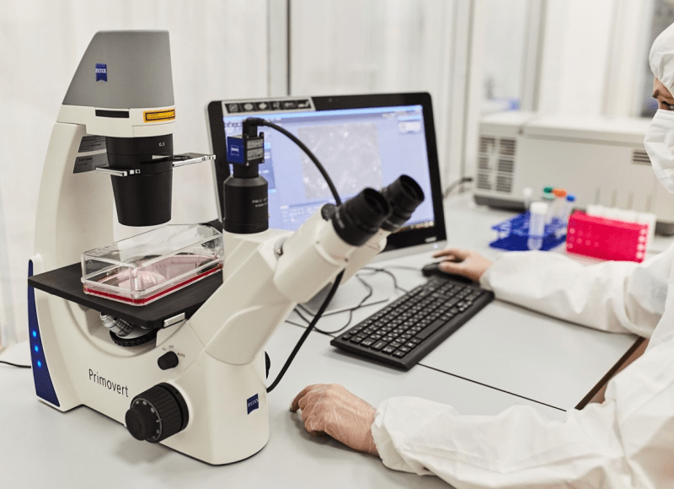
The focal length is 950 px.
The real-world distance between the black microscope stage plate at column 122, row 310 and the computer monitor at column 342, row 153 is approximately sixty centimetres.
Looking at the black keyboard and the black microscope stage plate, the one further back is the black keyboard.
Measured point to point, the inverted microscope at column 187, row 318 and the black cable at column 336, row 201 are twenty-two centimetres apart.
